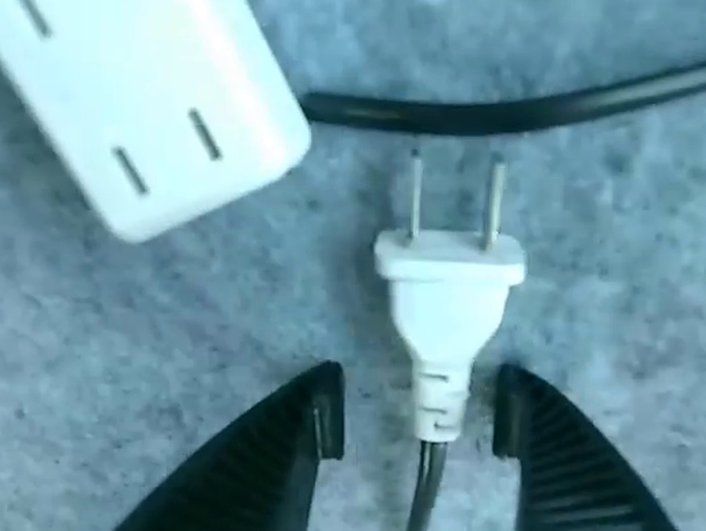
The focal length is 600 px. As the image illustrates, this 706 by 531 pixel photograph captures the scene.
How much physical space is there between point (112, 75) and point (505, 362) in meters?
0.084

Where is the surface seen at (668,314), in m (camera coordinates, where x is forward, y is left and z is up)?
(0.107, -0.058, -0.009)

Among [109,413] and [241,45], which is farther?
[109,413]

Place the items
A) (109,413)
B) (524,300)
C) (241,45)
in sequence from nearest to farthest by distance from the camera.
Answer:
(241,45) → (524,300) → (109,413)

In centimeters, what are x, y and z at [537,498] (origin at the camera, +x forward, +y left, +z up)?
(8.7, -2.7, -3.4)

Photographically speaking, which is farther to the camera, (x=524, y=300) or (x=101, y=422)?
(x=101, y=422)

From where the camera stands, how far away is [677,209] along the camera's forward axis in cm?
9.9

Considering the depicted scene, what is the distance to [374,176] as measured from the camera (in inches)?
4.14

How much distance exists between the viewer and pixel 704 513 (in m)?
0.124

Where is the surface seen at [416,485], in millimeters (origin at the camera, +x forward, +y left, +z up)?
(126, -14, -46)

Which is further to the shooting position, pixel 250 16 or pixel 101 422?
pixel 101 422

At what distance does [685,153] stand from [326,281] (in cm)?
6.6

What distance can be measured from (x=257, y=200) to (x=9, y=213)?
0.149ft

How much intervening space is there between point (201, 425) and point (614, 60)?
10.6cm

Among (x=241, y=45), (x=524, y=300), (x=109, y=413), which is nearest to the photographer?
(x=241, y=45)

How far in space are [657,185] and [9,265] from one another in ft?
0.387

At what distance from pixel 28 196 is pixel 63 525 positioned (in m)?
0.081

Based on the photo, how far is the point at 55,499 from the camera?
143 millimetres

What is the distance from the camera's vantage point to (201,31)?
0.271 feet

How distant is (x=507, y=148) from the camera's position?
0.324 feet

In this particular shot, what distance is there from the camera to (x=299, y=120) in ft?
0.305

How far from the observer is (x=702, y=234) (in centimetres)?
10.0

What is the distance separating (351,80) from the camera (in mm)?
98
